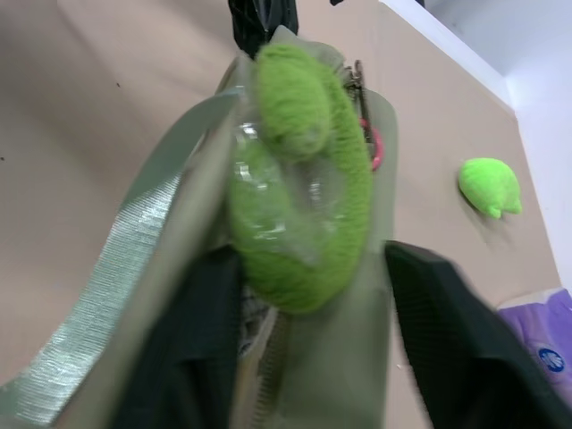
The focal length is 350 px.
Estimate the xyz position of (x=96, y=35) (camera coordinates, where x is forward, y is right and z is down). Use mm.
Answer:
(272, -144, -139)

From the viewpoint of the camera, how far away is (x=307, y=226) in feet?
0.289

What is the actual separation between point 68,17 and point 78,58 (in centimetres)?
3.9

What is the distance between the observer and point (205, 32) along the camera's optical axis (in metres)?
0.337

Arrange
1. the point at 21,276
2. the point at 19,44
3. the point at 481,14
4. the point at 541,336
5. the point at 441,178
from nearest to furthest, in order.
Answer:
the point at 21,276 → the point at 19,44 → the point at 541,336 → the point at 441,178 → the point at 481,14

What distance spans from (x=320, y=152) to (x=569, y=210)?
2.097ft

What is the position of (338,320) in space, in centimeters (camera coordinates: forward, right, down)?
(9.7, 1.6, 2.9)

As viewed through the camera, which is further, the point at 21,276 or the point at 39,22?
the point at 39,22

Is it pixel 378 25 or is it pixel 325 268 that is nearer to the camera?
pixel 325 268

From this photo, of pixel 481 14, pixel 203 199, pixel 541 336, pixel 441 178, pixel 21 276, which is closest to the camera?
pixel 203 199

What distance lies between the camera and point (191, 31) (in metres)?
0.328

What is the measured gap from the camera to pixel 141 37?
294 mm

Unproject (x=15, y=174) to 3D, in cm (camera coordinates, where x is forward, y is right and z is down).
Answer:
(20.5, -15.6, -2.3)

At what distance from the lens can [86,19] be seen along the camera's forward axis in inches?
10.73

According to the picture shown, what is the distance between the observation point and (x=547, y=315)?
1.222 feet

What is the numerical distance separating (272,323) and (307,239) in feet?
0.086

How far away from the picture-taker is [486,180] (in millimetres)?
443

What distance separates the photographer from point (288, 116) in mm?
88

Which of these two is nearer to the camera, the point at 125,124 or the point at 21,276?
the point at 21,276

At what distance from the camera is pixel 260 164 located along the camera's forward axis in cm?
8.9

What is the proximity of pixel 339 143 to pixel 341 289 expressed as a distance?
0.040 metres

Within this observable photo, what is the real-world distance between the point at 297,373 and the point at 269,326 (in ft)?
0.049
